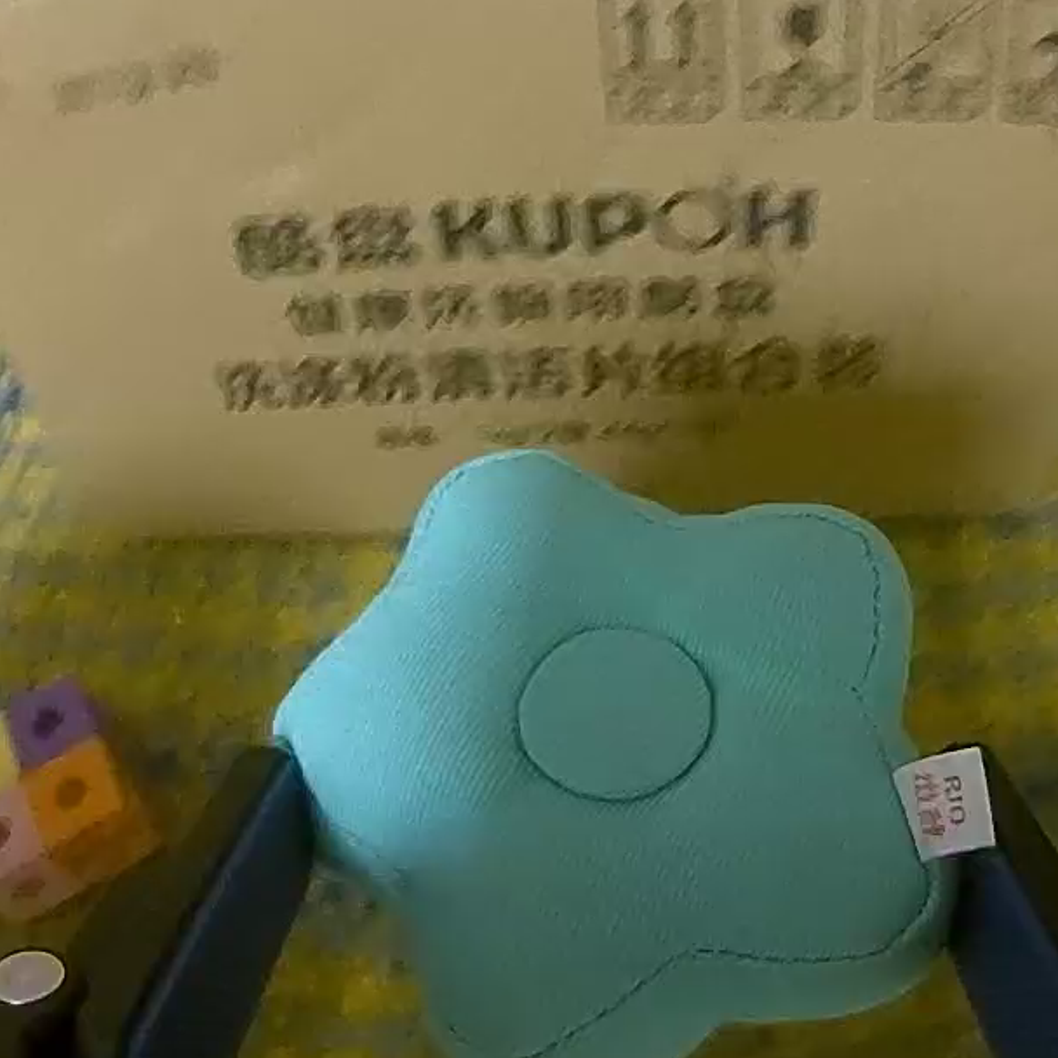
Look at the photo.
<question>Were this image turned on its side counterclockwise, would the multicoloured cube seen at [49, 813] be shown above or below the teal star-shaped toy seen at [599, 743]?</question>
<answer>Below</answer>
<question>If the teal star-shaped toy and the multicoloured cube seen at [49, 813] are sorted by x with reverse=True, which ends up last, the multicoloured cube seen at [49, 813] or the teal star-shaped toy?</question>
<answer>The multicoloured cube</answer>
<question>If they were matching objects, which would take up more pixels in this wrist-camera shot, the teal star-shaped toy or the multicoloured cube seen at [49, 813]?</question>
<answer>The teal star-shaped toy</answer>
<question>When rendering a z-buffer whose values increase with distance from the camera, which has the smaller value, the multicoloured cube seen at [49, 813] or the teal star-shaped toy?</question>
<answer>The teal star-shaped toy</answer>
